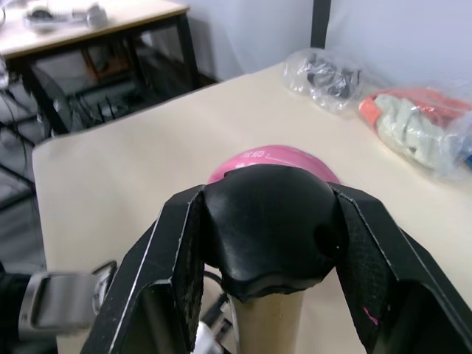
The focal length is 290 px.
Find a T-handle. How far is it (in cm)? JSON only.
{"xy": [268, 226], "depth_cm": 7.2}
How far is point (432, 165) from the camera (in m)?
0.476
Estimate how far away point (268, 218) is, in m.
0.073
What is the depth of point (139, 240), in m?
0.066
